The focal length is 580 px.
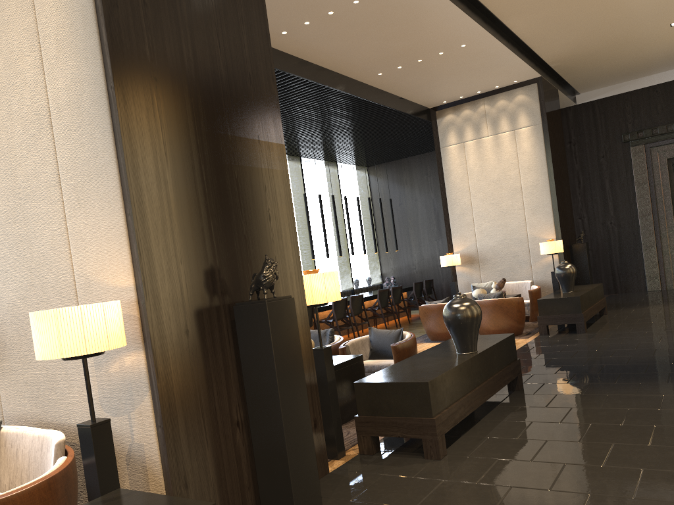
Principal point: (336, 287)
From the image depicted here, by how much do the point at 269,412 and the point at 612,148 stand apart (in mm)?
11696

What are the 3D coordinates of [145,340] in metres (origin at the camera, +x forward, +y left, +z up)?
(2.82, 0.93, -0.26)

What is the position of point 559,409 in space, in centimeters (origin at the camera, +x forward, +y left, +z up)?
(455, -174, -96)

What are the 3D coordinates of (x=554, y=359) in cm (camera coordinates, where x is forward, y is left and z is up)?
(652, -243, -81)

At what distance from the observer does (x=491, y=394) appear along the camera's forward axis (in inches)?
184

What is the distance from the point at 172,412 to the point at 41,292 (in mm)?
1127

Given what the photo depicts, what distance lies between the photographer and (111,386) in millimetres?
2997

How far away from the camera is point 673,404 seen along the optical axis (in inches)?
169

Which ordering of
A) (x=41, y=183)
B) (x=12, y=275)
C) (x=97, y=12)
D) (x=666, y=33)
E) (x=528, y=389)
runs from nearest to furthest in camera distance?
(x=97, y=12) → (x=41, y=183) → (x=12, y=275) → (x=528, y=389) → (x=666, y=33)

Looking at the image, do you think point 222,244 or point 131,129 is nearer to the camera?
point 131,129

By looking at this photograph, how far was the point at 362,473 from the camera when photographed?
12.2ft

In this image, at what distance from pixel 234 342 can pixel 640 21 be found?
28.2 ft

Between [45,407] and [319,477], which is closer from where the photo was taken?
[45,407]

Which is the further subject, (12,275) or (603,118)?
(603,118)

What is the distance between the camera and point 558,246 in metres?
9.88

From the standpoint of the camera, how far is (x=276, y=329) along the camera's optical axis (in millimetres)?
3075

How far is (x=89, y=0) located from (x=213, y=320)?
167cm

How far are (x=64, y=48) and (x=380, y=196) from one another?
504 inches

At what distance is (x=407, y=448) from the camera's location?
4.11m

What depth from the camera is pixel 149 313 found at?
9.06 ft

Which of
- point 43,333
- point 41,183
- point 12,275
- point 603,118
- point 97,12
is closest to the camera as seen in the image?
point 43,333

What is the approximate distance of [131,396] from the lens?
2914 mm

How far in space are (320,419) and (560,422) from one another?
1.79 metres
